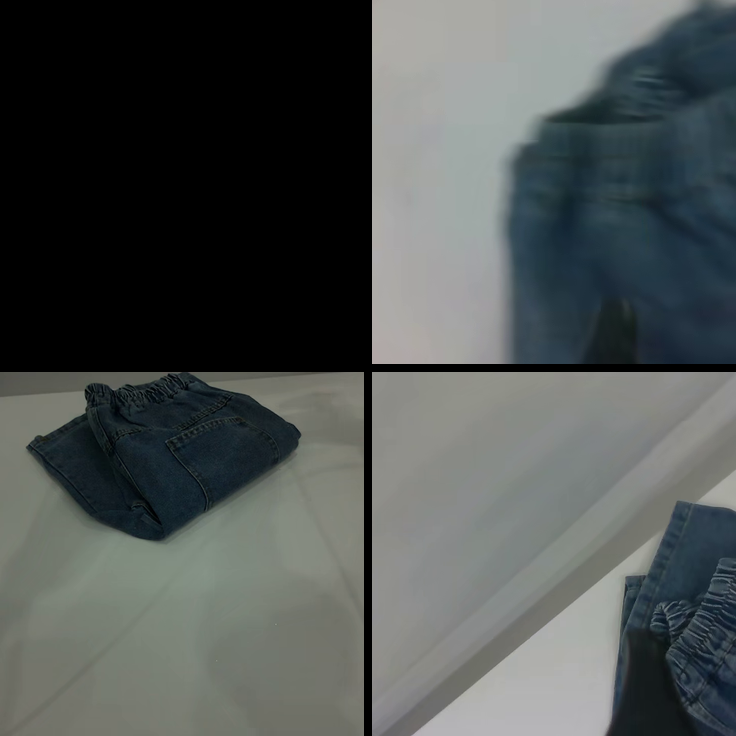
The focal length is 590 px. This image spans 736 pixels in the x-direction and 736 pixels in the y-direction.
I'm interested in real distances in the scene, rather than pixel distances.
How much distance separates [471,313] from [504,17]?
0.837 feet

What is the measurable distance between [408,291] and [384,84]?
0.827 feet

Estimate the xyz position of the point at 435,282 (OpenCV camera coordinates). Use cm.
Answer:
(-10.2, 8.7, 51.7)

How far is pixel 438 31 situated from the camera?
0.61m

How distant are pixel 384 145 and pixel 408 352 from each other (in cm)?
22.8

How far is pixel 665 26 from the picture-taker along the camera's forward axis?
0.38 m

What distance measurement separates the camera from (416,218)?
0.56m

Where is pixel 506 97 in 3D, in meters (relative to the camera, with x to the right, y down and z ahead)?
(-0.040, -0.071, 0.498)

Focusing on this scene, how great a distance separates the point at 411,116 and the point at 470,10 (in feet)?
0.41

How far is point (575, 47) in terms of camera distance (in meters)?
0.45

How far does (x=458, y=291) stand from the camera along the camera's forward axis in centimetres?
49.2

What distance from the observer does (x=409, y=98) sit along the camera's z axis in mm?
624

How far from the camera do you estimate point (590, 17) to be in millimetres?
441

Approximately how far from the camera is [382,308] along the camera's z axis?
1.880 feet

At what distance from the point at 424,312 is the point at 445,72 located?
0.23 metres

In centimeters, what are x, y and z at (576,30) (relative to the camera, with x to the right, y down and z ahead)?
(1.7, -11.5, 45.0)

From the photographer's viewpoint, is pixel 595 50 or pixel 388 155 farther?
pixel 388 155

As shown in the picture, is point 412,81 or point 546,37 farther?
point 412,81

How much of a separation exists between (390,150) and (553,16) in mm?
251

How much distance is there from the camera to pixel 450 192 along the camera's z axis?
53.2 cm

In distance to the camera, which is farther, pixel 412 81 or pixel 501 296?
pixel 412 81
